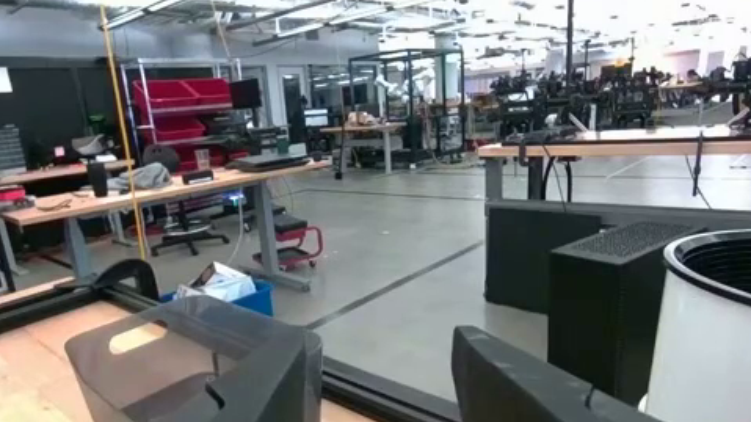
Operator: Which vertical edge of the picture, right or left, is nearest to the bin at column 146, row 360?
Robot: left
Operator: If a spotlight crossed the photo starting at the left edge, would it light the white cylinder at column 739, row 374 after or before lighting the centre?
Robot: after
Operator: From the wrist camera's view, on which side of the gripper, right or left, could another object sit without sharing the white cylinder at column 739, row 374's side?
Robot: left
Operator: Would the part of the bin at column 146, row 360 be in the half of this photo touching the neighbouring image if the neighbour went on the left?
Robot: yes
